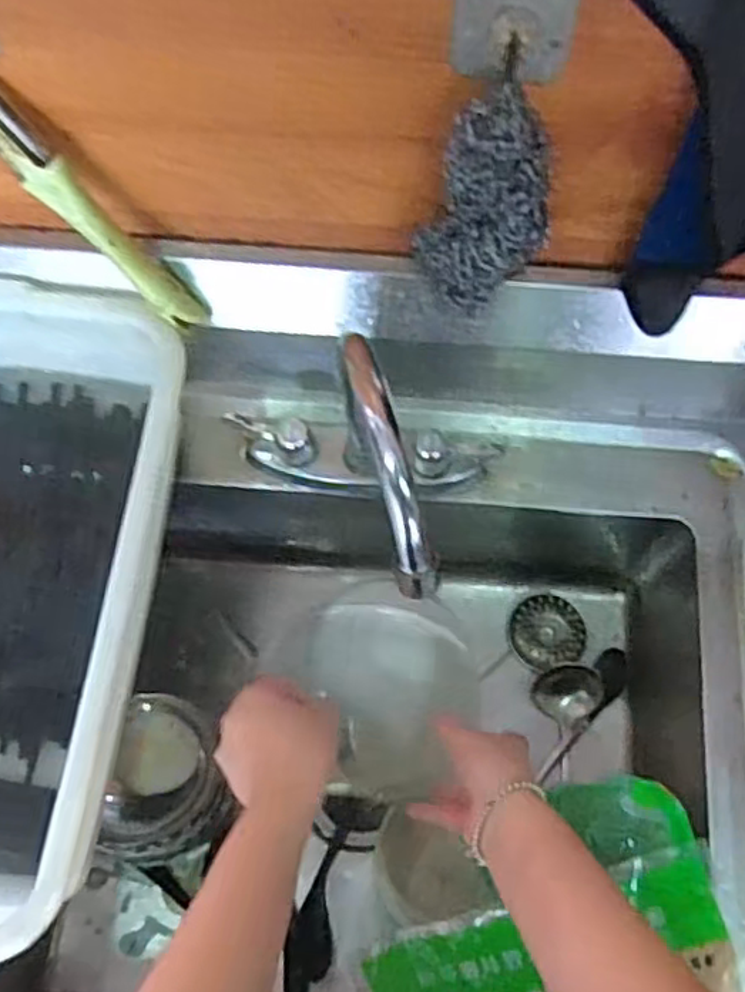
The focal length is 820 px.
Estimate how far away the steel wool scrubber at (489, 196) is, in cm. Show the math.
Opposite edges: (522, 84), (445, 302)
Real span ≈ 13.3 cm
Span in pixels = √((522 − 445)² + (302 − 84)²) = 231 px
Depth = focal length × real span / span in pixels = 820 × 13.3 / 231 = 47.2 cm
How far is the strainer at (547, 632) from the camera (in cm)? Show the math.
Opposite edges: (506, 632), (587, 632)
Real span ≈ 7.6 cm
Span in pixels = 587 − 506 = 81 px
Depth = focal length × real span / span in pixels = 820 × 7.6 / 81 = 76.9 cm
